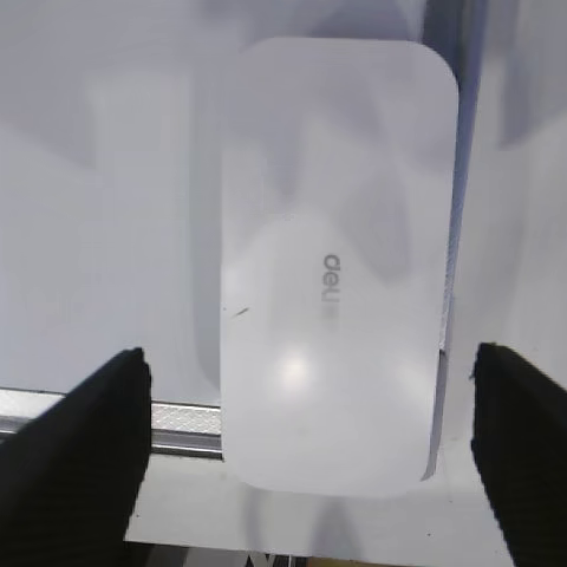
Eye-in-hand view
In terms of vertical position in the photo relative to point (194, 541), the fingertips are further up.
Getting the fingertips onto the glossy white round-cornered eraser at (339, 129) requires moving 0.009 m right, 0.042 m up and 0.055 m forward.
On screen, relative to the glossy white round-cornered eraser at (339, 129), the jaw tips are lower.
